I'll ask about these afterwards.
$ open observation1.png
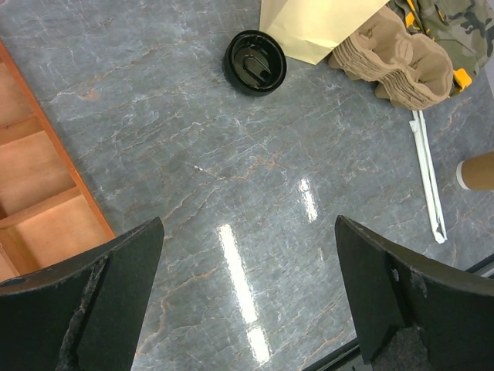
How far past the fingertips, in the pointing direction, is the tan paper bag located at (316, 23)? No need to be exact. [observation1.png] 351 millimeters
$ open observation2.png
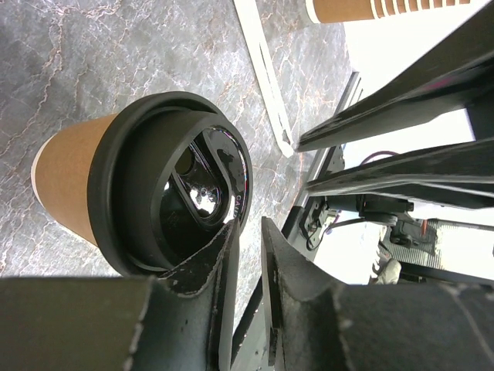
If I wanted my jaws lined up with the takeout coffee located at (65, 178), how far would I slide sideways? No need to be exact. 79 millimeters to the left
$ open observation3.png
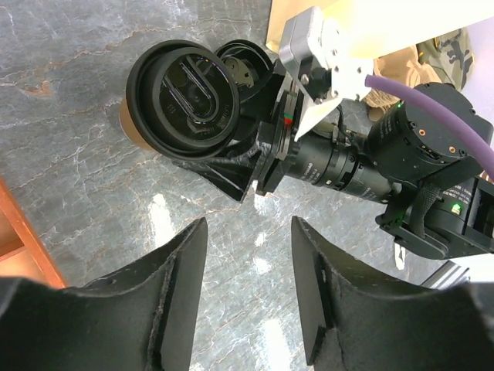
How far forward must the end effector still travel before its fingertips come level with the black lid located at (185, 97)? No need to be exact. 105 millimeters
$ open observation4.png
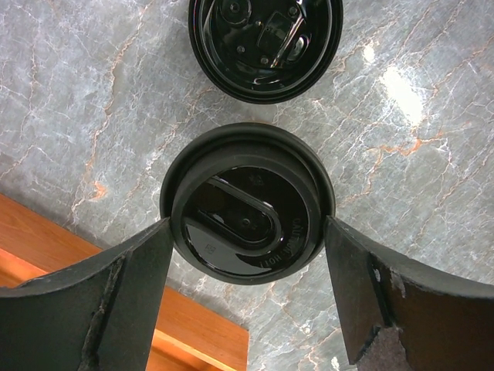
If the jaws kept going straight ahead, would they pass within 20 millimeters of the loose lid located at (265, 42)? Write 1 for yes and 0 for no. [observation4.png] 0
